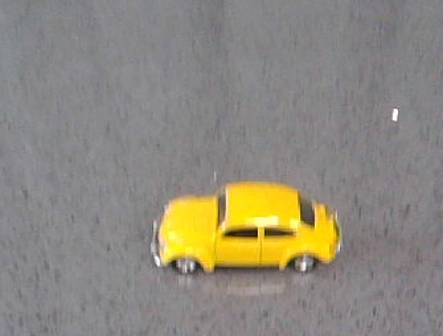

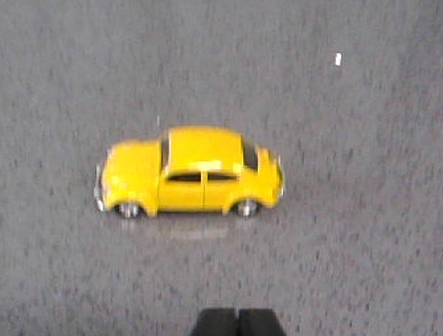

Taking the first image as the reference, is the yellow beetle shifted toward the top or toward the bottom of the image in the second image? toward the top
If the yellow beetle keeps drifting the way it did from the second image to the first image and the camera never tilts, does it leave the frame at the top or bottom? bottom
